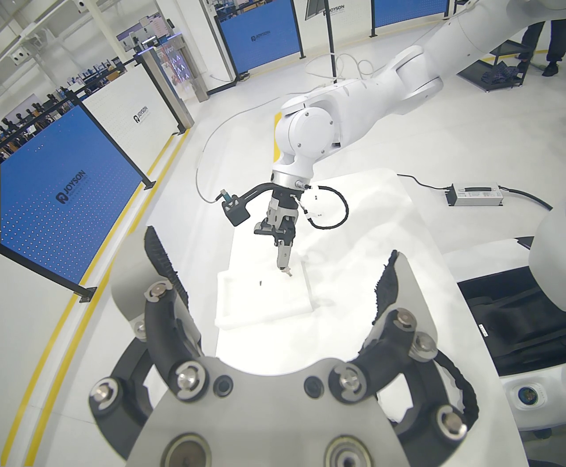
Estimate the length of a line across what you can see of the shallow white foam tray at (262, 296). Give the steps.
True size ≈ 25.6 cm
Edge pixels: (217, 302), (307, 282)
Apparent size = √((307 − 217)² + (302 − 282)²) = 92 px
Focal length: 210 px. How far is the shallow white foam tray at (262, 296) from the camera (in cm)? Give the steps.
Depth = focal length × true size ÷ apparent size = 210 × 25.6 ÷ 92 = 58.4 cm
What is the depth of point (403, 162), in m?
1.632
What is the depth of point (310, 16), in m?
1.688
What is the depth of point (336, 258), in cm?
60.3
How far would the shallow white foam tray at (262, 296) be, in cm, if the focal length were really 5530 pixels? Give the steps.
Depth = focal length × true size ÷ apparent size = 5530 × 25.6 ÷ 92 = 1538.8 cm
